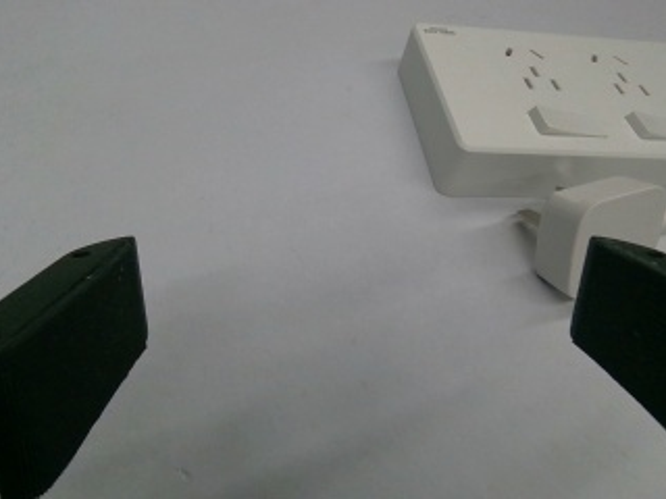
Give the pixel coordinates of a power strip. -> (606, 115)
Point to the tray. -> Tray not visible.
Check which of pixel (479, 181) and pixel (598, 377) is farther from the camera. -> pixel (479, 181)
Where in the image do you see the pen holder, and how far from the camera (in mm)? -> Pen holder not visible.
